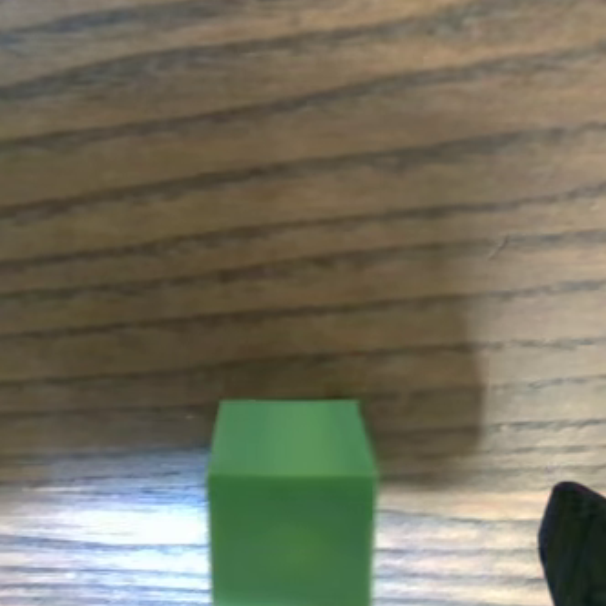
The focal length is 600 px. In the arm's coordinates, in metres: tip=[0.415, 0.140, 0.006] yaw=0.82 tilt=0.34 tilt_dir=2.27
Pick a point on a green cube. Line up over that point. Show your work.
Green cube: at (292, 502)
Going straight down, the gripper lands at: (258, 506)
Offset right in the picture ≈ 0.006 m
Offset up in the picture ≈ 0.005 m
Picture right, in the arm's axes = (cos(yaw), sin(yaw)) = (cos(0.82), sin(0.82)) = (0.682, 0.731)
Picture up, in the arm's axes = (-sin(yaw), cos(yaw)) = (-0.731, 0.682)
Move = offset right × picture right + offset up × picture up = 0.006 × (0.682, 0.731) + 0.005 × (-0.731, 0.682) = (0.000, 0.008) m
New position = tip + move = (0.415, 0.140) + (0.000, 0.008) = (0.415, 0.148) m
Length of the move = √(0.000² + 0.008²) = 0.008 m
Lined up before the move (within 0.02 m)? 0.008 < 0.02, so yes
